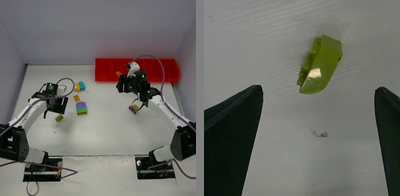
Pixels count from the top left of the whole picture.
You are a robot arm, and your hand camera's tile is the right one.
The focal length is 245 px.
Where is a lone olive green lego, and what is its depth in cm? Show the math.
Pixel: (319, 65)
Opposite edges: (305, 60), (333, 73)
Apparent size = √((333 - 305)² + (73 - 60)²) = 31 px
Physical size ≈ 2.7 cm
Depth = focal length × physical size / apparent size = 245 × 2.7 / 31 = 21.3 cm
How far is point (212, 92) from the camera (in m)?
0.247
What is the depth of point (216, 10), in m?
0.214
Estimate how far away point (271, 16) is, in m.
0.215
